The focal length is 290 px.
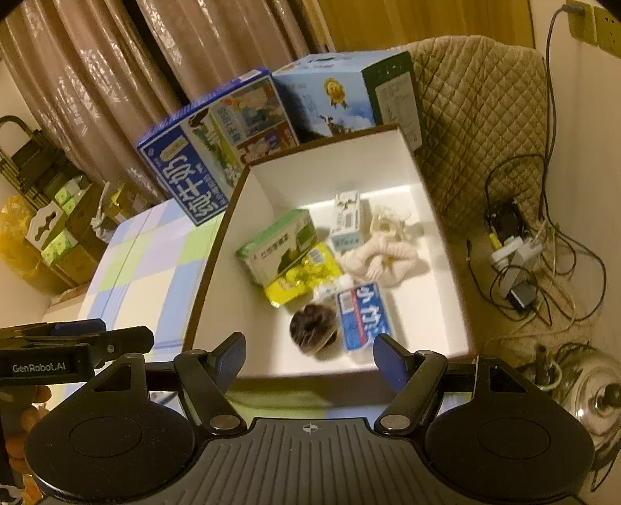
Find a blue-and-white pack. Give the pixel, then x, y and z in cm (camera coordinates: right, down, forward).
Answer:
(363, 316), at (5.8, 5.1, 30.8)

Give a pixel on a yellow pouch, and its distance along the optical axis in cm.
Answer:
(304, 277), 38.8 cm

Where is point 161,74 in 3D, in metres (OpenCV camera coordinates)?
(-0.781, -1.025, 1.132)

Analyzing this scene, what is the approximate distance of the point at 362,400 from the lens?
25.1 centimetres

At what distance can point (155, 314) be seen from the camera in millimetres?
477

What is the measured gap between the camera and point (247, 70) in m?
1.189

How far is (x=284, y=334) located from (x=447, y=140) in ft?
1.732

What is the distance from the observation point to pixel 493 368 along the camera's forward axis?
73 millimetres

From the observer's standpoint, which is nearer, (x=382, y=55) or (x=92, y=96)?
(x=382, y=55)

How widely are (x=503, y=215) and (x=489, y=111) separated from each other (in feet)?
0.958

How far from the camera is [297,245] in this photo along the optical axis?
0.405 metres

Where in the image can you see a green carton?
[277,248]

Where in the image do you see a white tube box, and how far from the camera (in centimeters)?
(347, 221), 38.1 centimeters

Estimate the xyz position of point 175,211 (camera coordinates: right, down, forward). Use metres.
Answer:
(-0.351, -0.151, 0.692)

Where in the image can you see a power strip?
[512, 248]

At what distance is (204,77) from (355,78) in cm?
126.3

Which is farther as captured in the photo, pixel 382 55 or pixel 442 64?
pixel 442 64

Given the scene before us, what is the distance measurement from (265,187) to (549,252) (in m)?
0.748

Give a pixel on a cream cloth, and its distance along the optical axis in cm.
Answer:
(382, 258), 33.2 cm

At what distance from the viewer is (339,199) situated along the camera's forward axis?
1.451 ft

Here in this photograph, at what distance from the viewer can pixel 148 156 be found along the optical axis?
0.453 meters

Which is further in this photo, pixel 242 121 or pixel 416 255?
pixel 242 121

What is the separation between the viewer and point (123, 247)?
68.6cm
